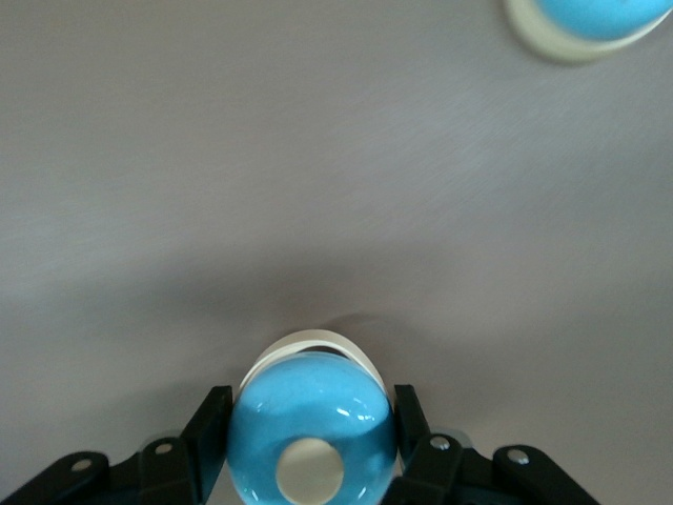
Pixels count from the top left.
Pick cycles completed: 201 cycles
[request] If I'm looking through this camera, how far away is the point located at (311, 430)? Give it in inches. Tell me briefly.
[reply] Depth: 5 in.
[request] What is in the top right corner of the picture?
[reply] A rounded blue object with a cream rim
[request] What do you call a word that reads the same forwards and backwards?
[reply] A palindrome
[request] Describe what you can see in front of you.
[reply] A glossy, rounded blue object with a cream disc and a cream rim sits between my black gripper fingers. Behind it is a plain grey surface, and a similar blue and cream object is partly visible at the upper right.
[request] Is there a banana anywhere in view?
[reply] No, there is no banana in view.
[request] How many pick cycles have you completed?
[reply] I have completed 201 pick cycles.
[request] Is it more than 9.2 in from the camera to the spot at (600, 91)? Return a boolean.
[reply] False
